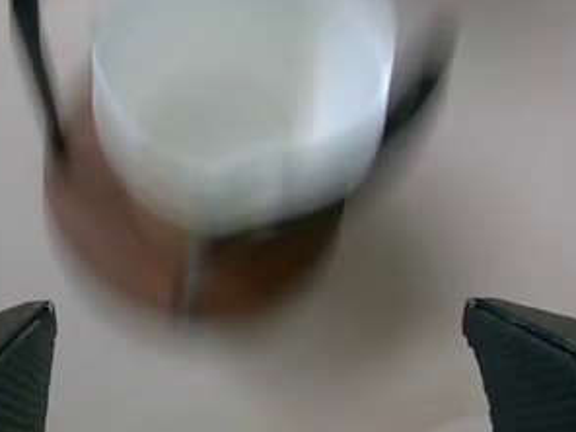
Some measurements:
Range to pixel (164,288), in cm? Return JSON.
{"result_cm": 25}
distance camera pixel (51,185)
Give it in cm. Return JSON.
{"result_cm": 25}
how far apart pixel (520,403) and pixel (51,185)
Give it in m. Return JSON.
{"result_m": 0.19}
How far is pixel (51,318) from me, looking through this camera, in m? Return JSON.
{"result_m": 0.10}
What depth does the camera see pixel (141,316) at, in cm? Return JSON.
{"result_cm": 25}
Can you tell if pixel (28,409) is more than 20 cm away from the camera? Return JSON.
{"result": false}
